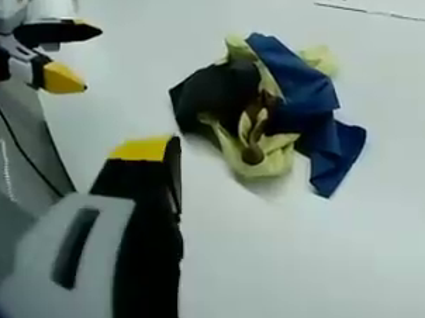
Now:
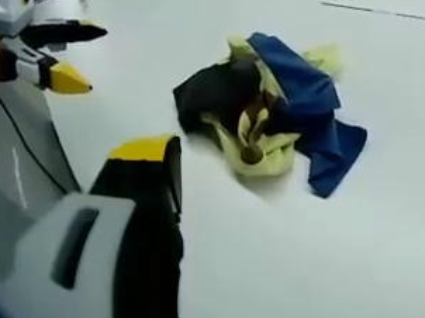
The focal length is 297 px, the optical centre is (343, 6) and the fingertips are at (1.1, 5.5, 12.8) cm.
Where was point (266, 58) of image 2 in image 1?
[265, 58]
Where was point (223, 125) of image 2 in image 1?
[222, 126]
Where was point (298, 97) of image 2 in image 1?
[296, 97]
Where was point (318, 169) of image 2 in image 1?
[319, 169]
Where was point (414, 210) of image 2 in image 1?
[415, 209]
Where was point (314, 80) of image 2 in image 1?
[313, 81]
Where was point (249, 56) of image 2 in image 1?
[248, 57]
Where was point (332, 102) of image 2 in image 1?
[331, 102]
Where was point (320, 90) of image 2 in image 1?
[319, 91]
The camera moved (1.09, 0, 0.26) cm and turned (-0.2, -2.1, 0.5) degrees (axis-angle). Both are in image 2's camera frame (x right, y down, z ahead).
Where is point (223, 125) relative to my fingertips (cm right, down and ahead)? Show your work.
In image 1: (222, 126)
Lens distortion: significant, but it mostly cancels in the depth
Corrected for the turn = (222, 126) rotated by (0.2, 2.1, -0.5) degrees = (236, 124)
Parallax in x = 236 − 223 = 13 px
Pixels from centre = 236 − 343 = -107 px
Depth = (focal length × move right − pixels from centre × move ahead) / parallax = (297 × 1.09 − (-107) × 0.26) / 13 = (323.73 − (-27.82)) / 13 = 351.55 / 13 = 27.0 cm
Right of the camera ≈ -12.4 cm
Down from the camera ≈ 12.3 cm
Offset = (right, down, depth) − fingertips = (-12.4, 12.3, 27.0) − (1.1, 5.5, 12.8) = (-13.5, 6.8, 14.2) cm
Between the fingers? no
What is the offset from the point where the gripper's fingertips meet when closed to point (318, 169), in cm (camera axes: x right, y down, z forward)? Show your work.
In image 1: (319, 169)
Lens distortion: significant, but it mostly cancels in the depth
Corrected for the turn = (319, 169) rotated by (0.2, 2.1, -0.5) degrees = (331, 167)
Parallax in x = 331 − 318 = 13 px
Pixels from centre = 331 − 343 = -12 px
Depth = (focal length × move right − pixels from centre × move ahead) / parallax = (297 × 1.09 − (-12) × 0.26) / 13 = (323.73 − (-3.12)) / 13 = 326.85 / 13 = 25.1 cm
Right of the camera ≈ -2.3 cm
Down from the camera ≈ 15.4 cm
Offset = (right, down, depth) − fingertips = (-2.3, 15.4, 25.1) − (1.1, 5.5, 12.8) = (-3.4, 9.9, 12.3) cm
Between the fingers? no
